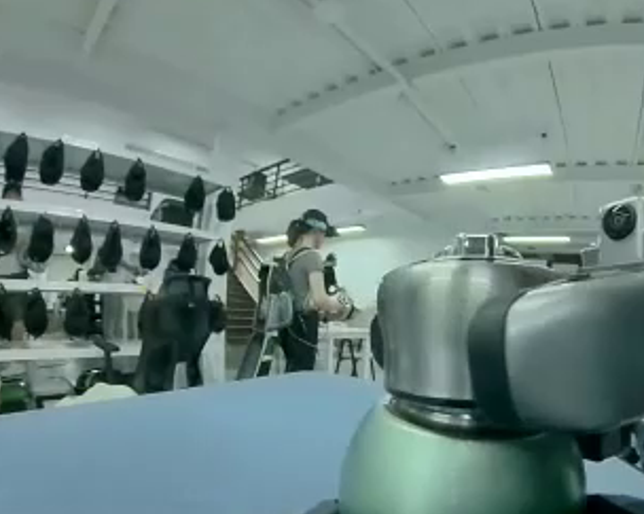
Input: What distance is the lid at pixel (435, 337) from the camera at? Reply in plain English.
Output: 7.7 cm or so.
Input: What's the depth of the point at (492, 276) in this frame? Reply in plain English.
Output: It's 7.3 cm away.
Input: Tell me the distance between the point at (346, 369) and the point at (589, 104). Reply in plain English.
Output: roughly 360.2 cm
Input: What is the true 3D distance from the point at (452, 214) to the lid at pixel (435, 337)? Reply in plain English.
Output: ~524.4 cm
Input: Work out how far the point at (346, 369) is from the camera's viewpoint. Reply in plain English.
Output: 352.0 cm or so.
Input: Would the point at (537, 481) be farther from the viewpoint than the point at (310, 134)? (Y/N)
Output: N
